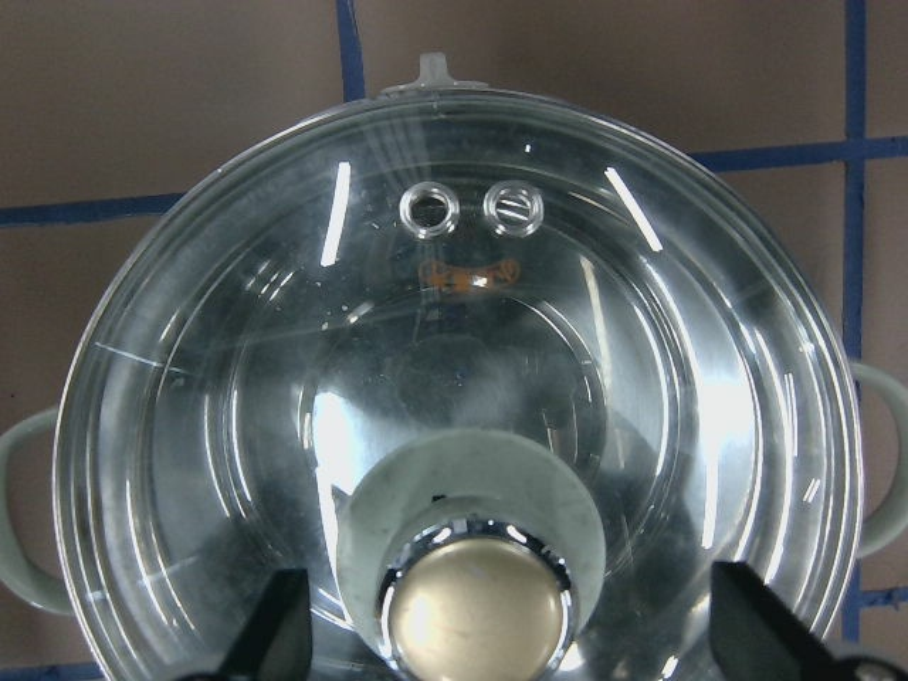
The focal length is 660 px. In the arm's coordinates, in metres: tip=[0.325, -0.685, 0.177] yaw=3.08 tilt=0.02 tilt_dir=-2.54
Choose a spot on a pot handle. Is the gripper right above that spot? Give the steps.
Pot handle: at (26, 580)
Spot straight below the gripper: (507, 582)
Gap right in the image ≈ -0.149 m
Gap up in the image ≈ -0.019 m
Image right, in the arm's axes = (cos(yaw), sin(yaw)) = (cos(3.08), sin(3.08)) = (-0.998, 0.062)
Image up, in the arm's axes = (-sin(yaw), cos(yaw)) = (-0.062, -0.998)
Move = gap right · image right + gap up · image up = -0.149 · (-0.998, 0.062) + (-0.019) · (-0.062, -0.998) = (0.150, 0.010) m
Target = tip + move = (0.325, -0.685) + (0.150, 0.010) = (0.475, -0.675) m
Distance to move = √(0.150² + 0.010²) = 0.150 m
Lined up (within 0.02 m)? 0.150 ≥ 0.02, so no
